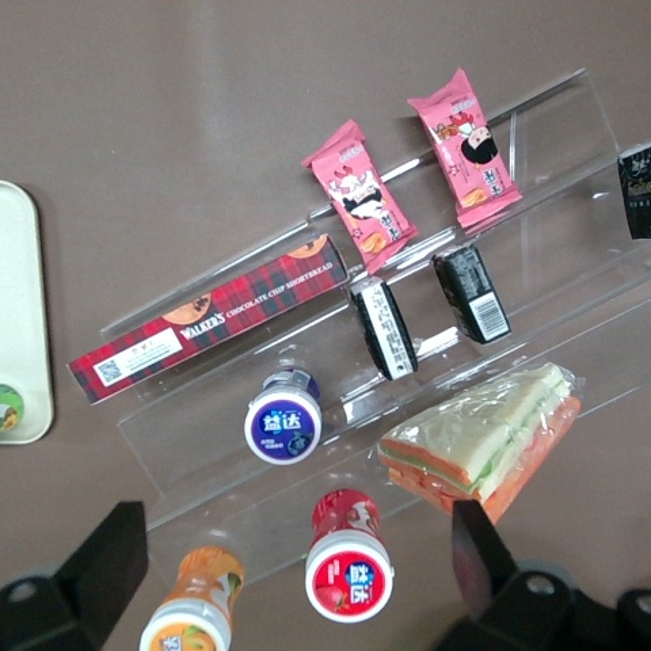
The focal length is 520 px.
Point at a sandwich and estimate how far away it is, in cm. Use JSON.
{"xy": [476, 446], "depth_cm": 30.2}
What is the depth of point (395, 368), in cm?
39.6
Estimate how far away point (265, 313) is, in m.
0.423
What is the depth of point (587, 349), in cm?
54.0
